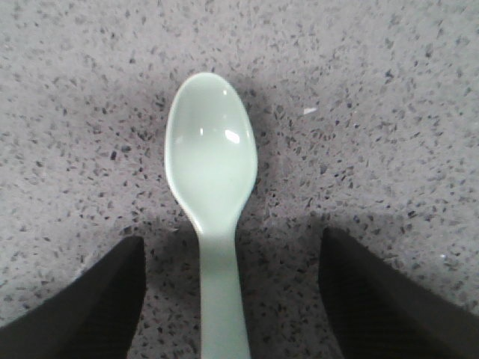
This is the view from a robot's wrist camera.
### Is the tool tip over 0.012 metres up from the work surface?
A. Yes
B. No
A. Yes

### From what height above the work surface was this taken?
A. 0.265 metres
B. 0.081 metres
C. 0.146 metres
C. 0.146 metres

